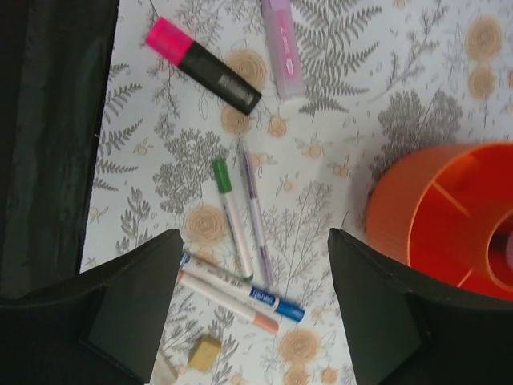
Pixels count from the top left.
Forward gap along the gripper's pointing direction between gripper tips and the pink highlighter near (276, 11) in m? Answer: Something like 0.211 m.
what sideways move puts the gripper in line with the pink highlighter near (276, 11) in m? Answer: For the pink highlighter near (276, 11): 0.018 m right.
